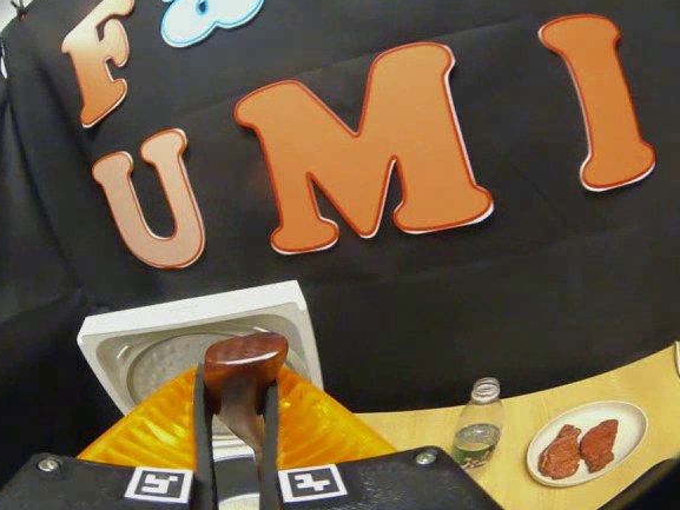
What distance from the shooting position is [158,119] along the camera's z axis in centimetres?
61.1

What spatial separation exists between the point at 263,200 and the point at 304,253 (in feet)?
0.40

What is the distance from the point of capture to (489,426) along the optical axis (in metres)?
0.37

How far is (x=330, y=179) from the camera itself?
0.57 metres

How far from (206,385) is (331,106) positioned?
1.676 ft

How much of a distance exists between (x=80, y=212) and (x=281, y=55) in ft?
2.19

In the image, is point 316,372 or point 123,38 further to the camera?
point 123,38

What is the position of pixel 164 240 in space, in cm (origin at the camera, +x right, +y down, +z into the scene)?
(-35.5, -2.7, 71.2)

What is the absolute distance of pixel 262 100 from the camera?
21.51 inches

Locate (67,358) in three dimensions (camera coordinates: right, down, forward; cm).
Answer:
(-64.6, 33.2, 74.0)

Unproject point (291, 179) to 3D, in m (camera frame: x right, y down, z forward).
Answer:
(-0.074, -0.134, 0.581)

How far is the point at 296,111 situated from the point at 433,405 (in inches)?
25.39

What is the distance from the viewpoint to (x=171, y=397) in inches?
4.30

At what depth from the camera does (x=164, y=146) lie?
0.62 metres

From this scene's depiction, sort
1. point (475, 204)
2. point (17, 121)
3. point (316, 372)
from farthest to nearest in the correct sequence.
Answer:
point (17, 121)
point (475, 204)
point (316, 372)

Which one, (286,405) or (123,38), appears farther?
(123,38)

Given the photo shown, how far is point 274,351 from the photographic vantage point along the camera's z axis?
122 mm

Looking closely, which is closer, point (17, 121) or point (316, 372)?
point (316, 372)

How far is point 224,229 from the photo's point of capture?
655 millimetres

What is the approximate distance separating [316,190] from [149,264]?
1.468 feet

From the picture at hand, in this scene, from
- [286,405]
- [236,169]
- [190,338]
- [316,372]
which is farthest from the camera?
[236,169]

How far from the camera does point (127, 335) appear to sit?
29.2cm

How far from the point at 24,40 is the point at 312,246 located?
1094mm
